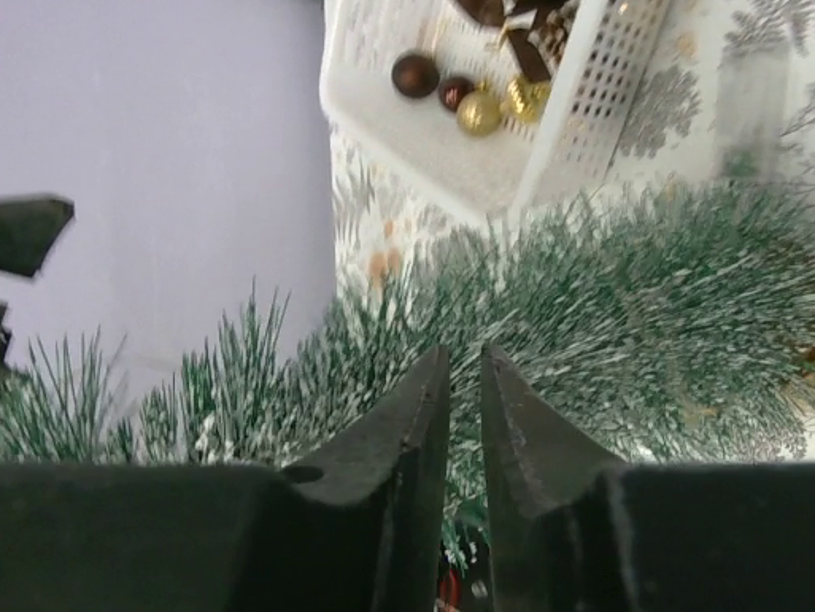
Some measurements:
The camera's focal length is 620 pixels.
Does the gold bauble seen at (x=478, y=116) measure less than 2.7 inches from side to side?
Yes
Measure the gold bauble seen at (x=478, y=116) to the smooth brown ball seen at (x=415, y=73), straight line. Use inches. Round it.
distance from the gold bauble seen at (x=478, y=116) to the smooth brown ball seen at (x=415, y=73) is roughly 4 inches
